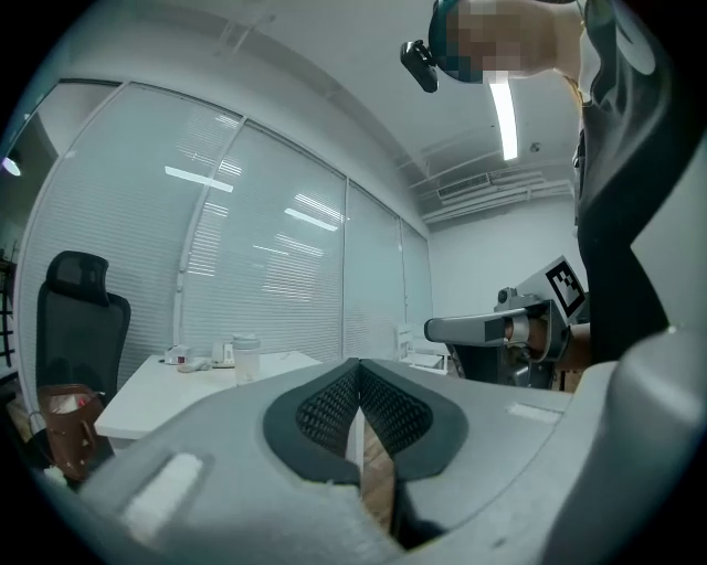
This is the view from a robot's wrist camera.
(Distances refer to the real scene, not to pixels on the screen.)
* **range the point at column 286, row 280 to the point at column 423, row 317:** 2.20 m
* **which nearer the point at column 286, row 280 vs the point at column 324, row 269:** the point at column 286, row 280
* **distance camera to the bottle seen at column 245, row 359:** 0.42 m
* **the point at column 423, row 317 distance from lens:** 2.50 m
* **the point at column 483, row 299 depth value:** 2.33 m
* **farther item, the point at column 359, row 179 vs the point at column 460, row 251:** the point at column 460, row 251
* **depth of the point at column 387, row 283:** 1.85 m
